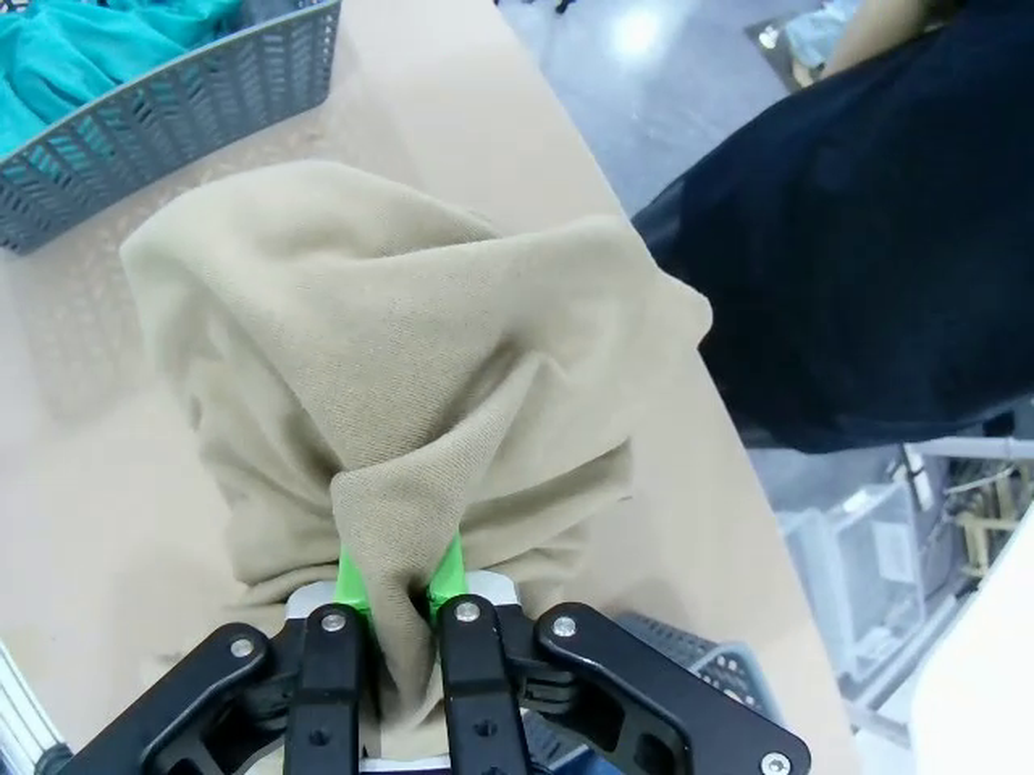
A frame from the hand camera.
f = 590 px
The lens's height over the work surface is 39 cm.
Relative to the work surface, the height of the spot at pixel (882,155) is 16 cm.
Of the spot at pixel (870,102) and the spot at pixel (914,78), the spot at pixel (914,78) is higher.
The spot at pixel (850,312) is 9 cm above the work surface.
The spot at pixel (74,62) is 8 cm above the work surface.
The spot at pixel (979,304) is 19 cm above the work surface.
